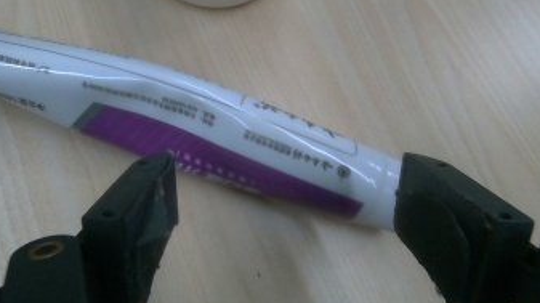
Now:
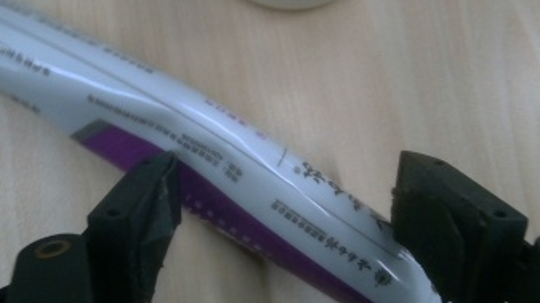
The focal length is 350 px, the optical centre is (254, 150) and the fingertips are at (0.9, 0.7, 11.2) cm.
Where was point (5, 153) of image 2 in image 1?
[15, 158]
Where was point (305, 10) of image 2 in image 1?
[241, 5]
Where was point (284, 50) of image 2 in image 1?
[231, 38]
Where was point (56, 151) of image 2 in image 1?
[59, 149]
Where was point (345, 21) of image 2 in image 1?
[276, 8]
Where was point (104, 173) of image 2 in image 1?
[101, 158]
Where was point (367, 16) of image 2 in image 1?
[293, 2]
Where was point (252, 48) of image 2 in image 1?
[205, 42]
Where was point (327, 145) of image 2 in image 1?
[282, 101]
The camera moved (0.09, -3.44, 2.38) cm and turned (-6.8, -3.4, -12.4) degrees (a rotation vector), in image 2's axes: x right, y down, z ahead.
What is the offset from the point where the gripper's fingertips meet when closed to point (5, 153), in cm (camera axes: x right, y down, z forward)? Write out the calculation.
Same point in image 1: (15, 158)
Lens distortion: small
Without the rotation = (15, 158) rotated by (6.8, 3.4, 12.4) degrees = (50, 69)
Shift in y = 69 - 153 = -84 px
Pixels from centre = 69 - 150 = -81 px
Depth = (focal length × move down - pixels from centre × move ahead) / shift = (350 × (-3.44) - (-81) × 2.38) / (-84) = (-1204 - (-192.78)) / (-84) = -1011.22 / (-84) = 12.0 cm
Right of the camera = (x - centre x) × depth / focal length = (5 - 254) × 12.0 / 350 = -8.5 cm
Down from the camera = (y - centre y) × depth / focal length = (153 - 150) × 12.0 / 350 = 0.1 cm
From the fingertips = (right, down, depth) - fingertips = (-8.5, 0.1, 12.0) - (0.9, 0.7, 11.2) = (-9.4, -0.6, 0.8) cm
Would closing now pinch that exact spot? no
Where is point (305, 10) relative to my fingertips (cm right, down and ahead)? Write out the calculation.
Same point in image 1: (241, 5)
Lens distortion: small
Without the rotation = (241, 5) rotated by (6.8, 3.4, 12.4) degrees = (300, -44)
Shift in y = -44 - 10 = -54 px
Pixels from centre = -44 - 150 = -194 px
Depth = (focal length × move down - pixels from centre × move ahead) / shift = (350 × (-3.44) - (-194) × 2.38) / (-54) = (-1204 - (-461.72)) / (-54) = -742.28 / (-54) = 13.7 cm
Right of the camera = (x - centre x) × depth / focal length = (305 - 254) × 13.7 / 350 = 2.0 cm
Down from the camera = (y - centre y) × depth / focal length = (10 - 150) × 13.7 / 350 = -5.5 cm
From the fingertips = (right, down, depth) - fingertips = (2.0, -5.5, 13.7) - (0.9, 0.7, 11.2) = (1.1, -6.2, 2.5) cm
Would closing now pinch that exact spot? no
